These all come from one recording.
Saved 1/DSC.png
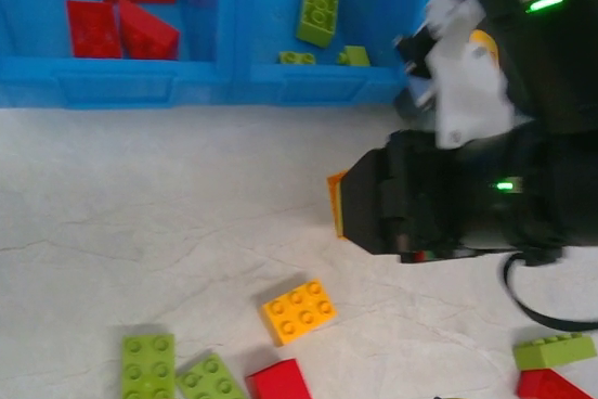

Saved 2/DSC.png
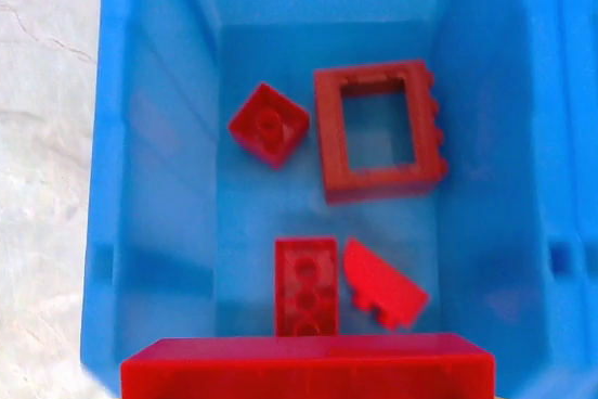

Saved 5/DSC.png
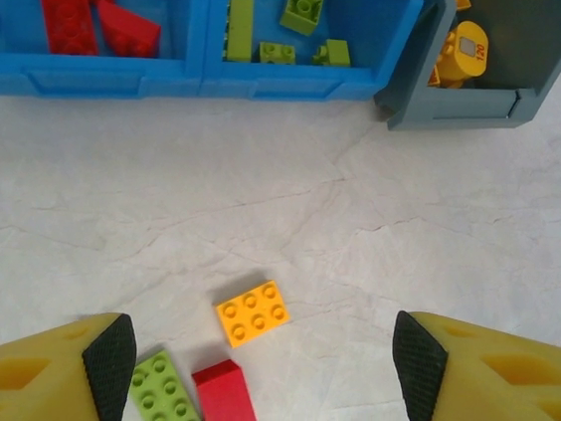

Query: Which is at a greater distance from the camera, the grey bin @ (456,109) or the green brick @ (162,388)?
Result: the grey bin
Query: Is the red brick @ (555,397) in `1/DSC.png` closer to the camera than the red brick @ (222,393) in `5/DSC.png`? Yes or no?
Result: no
